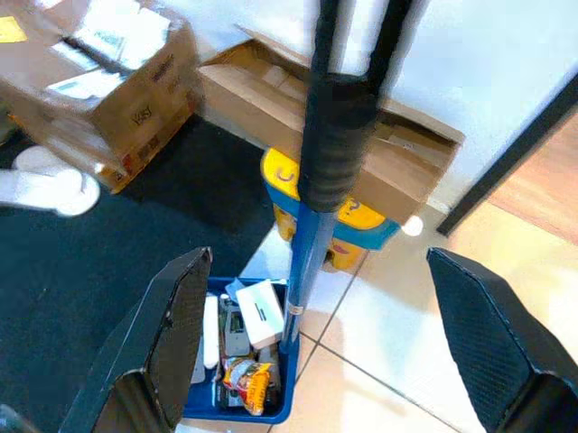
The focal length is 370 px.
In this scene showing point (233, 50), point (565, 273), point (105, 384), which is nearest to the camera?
point (105, 384)

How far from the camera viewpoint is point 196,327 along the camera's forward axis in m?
0.094

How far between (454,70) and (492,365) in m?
0.553

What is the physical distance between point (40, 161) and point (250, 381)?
31.22 inches

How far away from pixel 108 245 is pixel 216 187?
0.294 metres

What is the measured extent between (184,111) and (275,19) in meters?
0.377

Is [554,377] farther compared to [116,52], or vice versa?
[116,52]

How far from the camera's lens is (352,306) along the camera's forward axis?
0.838 m

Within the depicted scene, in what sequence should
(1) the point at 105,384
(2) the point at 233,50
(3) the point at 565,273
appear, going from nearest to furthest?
(1) the point at 105,384 → (2) the point at 233,50 → (3) the point at 565,273

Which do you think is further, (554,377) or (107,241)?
(107,241)

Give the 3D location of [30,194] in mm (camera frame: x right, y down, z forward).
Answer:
(-651, -51, 919)

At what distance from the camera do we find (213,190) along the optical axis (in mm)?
945

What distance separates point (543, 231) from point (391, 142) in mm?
589

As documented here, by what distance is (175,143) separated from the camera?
1000mm

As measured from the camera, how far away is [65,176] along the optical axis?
937 millimetres

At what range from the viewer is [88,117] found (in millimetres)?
678

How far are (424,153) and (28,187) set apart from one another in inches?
37.16

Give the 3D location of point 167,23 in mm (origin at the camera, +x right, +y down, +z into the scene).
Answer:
(-257, -408, 775)

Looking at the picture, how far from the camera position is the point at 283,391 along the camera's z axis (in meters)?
0.672

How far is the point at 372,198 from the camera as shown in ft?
1.939

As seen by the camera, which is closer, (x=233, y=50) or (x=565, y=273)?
(x=233, y=50)

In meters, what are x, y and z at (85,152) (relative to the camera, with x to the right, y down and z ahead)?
(-0.467, -0.144, 0.839)

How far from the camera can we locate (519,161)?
60.4 centimetres
